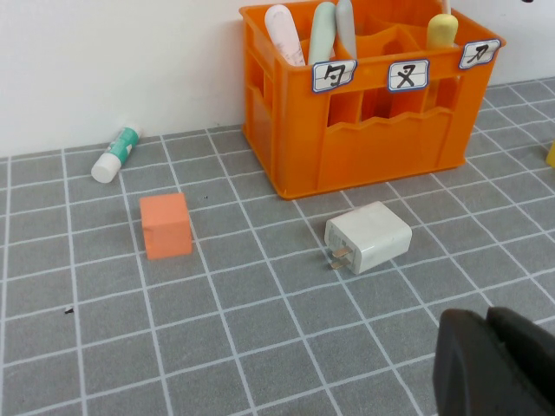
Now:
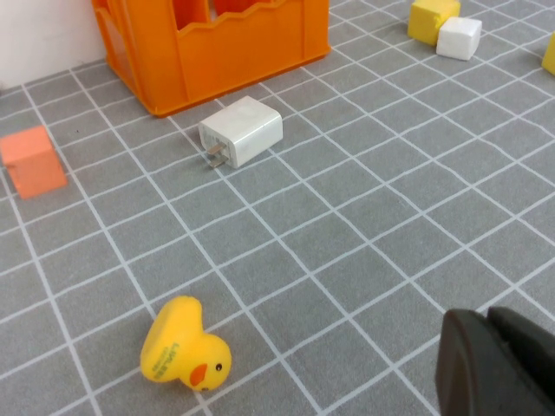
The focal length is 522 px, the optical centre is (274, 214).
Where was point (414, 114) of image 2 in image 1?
[548, 255]
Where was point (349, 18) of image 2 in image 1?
[485, 130]
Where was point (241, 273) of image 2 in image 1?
[352, 399]
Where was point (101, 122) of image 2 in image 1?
[230, 193]
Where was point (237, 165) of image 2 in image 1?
[358, 271]
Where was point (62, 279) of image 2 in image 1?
[176, 358]
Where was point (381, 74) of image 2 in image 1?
[516, 201]
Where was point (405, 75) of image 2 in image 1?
[540, 207]
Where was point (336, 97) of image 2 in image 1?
[466, 216]
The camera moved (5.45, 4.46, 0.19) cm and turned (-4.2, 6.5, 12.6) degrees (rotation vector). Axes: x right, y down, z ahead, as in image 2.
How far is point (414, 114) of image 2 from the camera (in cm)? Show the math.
Same point in image 1: (548, 255)
Lens distortion: small
Without the rotation = (548, 255) rotated by (4.2, -6.5, -12.6) degrees = (475, 164)
Disparity in x = 475 - 414 = 61 px
Pixels from centre = 475 - 274 = 201 px
Depth = (focal length * move right - pixels from centre * move ahead) / disparity = (522 * 5.45 - 201 * 0.19) / 61 = (2844.9 - 38.19) / 61 = 2806.71 / 61 = 46.0 cm
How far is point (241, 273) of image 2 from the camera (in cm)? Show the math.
Same point in image 1: (352, 399)
Lens distortion: small
Without the rotation = (352, 399) rotated by (4.2, -6.5, -12.6) degrees = (324, 341)
Disparity in x = 324 - 241 = 83 px
Pixels from centre = 324 - 274 = 50 px
Depth = (focal length * move right - pixels from centre * move ahead) / disparity = (522 * 5.45 - 50 * 0.19) / 83 = (2844.9 - 9.5) / 83 = 2835.4 / 83 = 34.2 cm
